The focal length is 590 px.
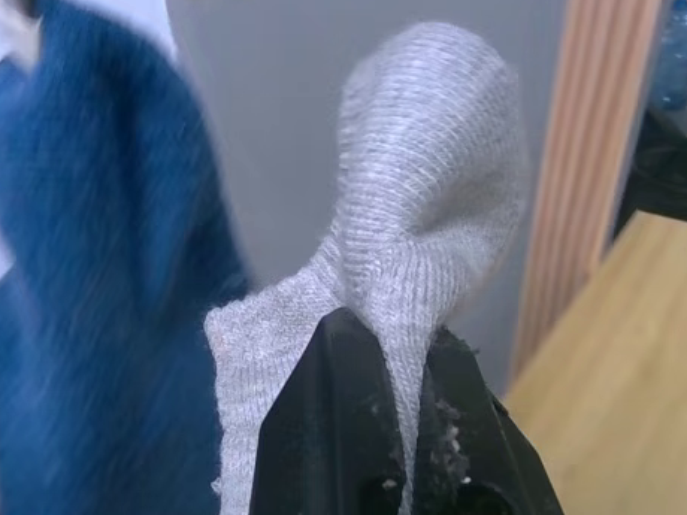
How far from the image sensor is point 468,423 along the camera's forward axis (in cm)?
6.7

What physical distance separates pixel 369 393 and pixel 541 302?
1.321ft

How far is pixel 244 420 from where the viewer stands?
0.349ft

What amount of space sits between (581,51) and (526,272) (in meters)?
0.153

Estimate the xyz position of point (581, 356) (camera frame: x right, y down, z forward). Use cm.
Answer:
(13.5, 5.6, 33.5)

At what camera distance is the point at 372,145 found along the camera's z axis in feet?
0.301

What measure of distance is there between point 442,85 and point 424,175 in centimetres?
1.5

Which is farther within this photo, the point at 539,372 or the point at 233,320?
the point at 539,372

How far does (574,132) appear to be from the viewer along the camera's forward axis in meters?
0.377

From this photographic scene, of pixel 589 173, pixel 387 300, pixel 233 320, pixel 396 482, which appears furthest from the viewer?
pixel 589 173

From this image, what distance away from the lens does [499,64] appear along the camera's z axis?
98 millimetres

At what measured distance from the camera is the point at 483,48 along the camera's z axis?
97 millimetres

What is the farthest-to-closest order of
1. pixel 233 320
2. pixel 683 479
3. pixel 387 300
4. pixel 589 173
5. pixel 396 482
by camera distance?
pixel 589 173 → pixel 683 479 → pixel 233 320 → pixel 387 300 → pixel 396 482

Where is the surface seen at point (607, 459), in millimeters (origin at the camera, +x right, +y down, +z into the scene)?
(124, 94, 272)

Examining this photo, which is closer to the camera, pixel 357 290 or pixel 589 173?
pixel 357 290

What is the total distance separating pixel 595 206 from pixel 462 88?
0.337 metres

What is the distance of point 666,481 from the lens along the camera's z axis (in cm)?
25.6

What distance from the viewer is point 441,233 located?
3.67 inches

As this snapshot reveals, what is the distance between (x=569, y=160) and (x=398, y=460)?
0.363 m

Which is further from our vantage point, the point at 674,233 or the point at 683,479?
the point at 674,233

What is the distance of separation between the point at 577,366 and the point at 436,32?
0.907 feet

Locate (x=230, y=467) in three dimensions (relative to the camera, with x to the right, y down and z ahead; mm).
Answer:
(-21, 38, 105)

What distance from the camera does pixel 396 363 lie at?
0.075 m
